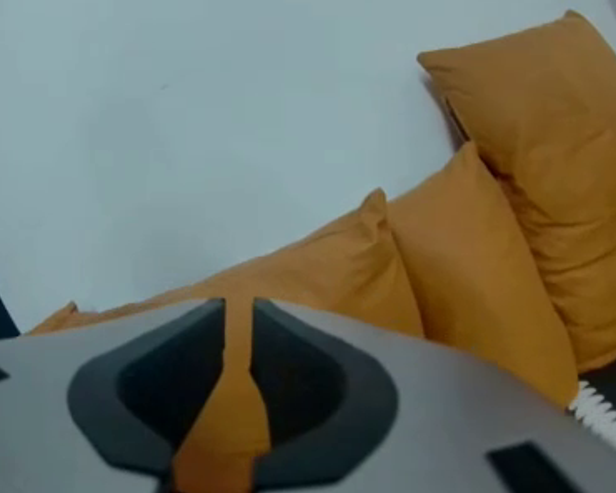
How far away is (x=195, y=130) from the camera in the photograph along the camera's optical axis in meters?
0.353

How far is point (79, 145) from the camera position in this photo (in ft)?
1.120

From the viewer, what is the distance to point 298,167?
15.13 inches

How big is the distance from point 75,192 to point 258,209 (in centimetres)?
40.6

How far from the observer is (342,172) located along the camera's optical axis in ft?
1.280

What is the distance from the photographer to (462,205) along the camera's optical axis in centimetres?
27.9

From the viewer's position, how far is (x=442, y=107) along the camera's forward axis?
0.362 m

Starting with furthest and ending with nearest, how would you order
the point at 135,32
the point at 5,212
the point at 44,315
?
the point at 44,315
the point at 5,212
the point at 135,32

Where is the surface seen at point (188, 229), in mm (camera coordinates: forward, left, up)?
(412, 208, 24)

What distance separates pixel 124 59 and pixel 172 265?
16.40 inches

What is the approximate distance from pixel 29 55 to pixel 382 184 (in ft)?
2.799

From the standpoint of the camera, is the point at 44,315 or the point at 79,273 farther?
the point at 44,315

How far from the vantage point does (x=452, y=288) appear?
270 millimetres

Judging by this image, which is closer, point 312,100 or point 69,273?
point 312,100

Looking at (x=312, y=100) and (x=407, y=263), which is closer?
(x=407, y=263)

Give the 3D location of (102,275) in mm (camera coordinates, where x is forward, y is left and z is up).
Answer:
(445, 439, -91)

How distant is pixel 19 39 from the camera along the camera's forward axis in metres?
0.212

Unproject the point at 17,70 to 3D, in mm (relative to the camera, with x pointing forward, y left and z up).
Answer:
(246, 706, 400)

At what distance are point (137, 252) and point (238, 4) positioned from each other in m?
0.505

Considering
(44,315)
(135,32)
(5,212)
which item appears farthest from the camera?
(44,315)

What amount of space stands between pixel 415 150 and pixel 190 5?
0.459 metres

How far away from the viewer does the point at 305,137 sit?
1.209ft

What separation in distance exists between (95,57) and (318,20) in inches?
17.42
